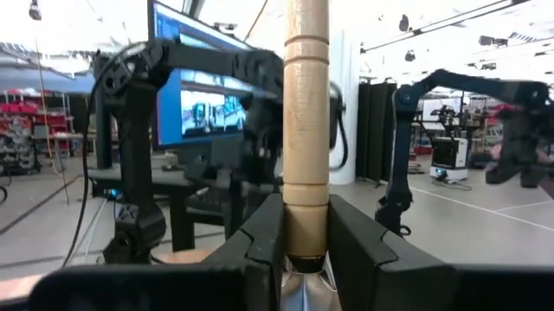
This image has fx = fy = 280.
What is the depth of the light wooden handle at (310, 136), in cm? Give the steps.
True span ≈ 1.5 cm
Opposite edges: (283, 136), (329, 136)
Span in the image = 329 − 283 = 46 px
Distance from the camera = focal length × true span ÷ span in the image = 280 × 1.5 ÷ 46 = 9.1 cm
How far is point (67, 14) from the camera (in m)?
3.968
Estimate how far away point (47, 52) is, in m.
4.123
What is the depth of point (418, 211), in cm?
349.0
